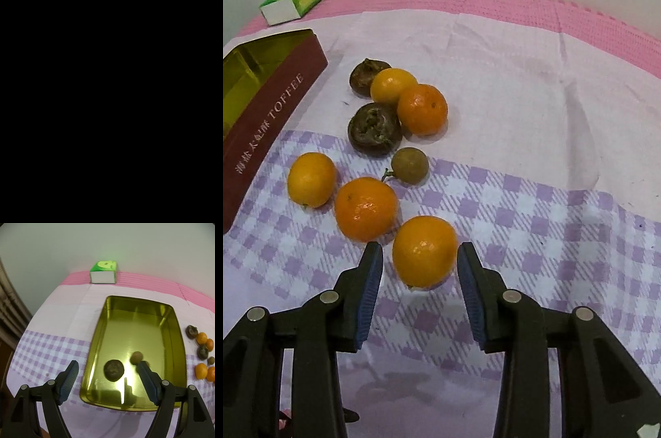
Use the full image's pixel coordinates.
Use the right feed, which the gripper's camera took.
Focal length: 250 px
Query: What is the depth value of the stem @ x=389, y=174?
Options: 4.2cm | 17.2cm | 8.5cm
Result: 17.2cm
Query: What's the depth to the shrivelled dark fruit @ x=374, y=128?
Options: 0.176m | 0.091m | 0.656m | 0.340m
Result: 0.176m
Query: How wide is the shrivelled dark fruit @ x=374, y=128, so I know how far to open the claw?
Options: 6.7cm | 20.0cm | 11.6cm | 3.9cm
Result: 3.9cm
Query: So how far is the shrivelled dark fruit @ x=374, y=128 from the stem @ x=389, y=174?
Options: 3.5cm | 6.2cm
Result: 3.5cm
